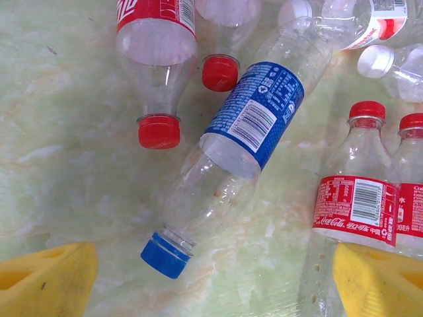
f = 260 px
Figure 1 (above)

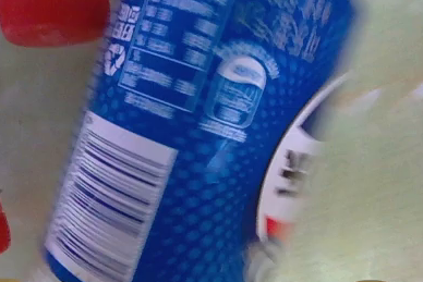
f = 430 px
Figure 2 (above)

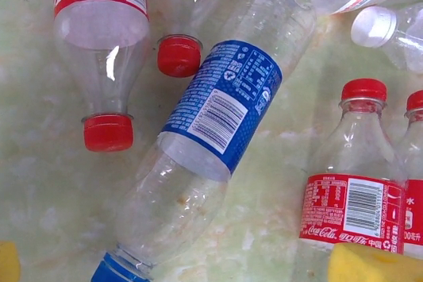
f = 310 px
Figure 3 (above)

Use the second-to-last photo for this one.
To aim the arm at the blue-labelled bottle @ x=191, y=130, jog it 0.1 cm to the right and 3.5 cm up.
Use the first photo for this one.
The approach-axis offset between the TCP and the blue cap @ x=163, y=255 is 4.4 cm.
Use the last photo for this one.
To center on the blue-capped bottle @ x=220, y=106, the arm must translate right.
